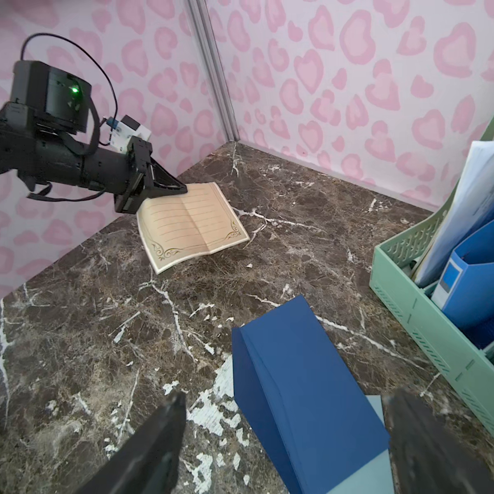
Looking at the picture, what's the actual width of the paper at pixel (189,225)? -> 10.7cm
